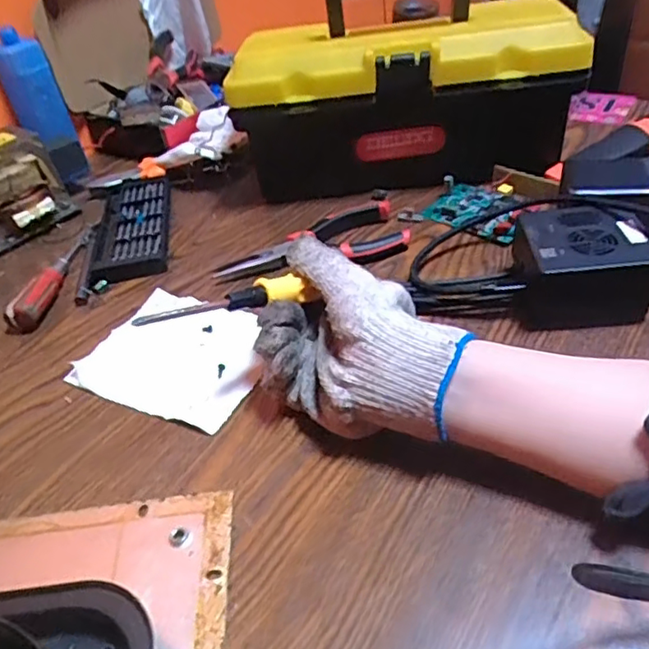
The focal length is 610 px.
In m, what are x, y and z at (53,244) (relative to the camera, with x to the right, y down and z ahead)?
(-0.257, -0.076, 0.578)

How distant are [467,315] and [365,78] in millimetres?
217

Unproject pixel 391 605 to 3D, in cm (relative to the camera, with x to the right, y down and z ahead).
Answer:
(3.1, 13.1, 28.3)

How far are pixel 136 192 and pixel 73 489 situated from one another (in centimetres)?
33.5

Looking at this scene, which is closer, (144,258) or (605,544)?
(605,544)

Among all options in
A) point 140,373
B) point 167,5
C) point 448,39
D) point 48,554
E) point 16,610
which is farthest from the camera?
point 167,5

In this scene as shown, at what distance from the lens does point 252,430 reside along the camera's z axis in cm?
37.0

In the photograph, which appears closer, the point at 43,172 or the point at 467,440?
the point at 467,440

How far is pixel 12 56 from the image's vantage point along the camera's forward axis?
1.909 feet

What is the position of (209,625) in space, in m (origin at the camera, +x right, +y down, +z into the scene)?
(-0.053, 0.140, 0.282)

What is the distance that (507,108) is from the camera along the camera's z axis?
1.632ft

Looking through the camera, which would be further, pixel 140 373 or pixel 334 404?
pixel 140 373

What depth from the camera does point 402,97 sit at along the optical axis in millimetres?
505

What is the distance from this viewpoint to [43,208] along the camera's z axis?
1.865 ft

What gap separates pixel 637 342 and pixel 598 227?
0.079 metres

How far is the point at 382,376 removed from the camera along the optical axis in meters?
0.316

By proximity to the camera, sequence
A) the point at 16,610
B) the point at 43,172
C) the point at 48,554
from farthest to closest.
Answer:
the point at 43,172, the point at 48,554, the point at 16,610

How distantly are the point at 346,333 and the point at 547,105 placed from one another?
0.990ft

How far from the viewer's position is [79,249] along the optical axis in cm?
55.1

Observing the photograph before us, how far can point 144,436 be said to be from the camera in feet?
1.244

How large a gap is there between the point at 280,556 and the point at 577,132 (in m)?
0.488

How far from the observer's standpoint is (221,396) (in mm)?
396

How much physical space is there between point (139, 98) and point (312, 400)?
464mm
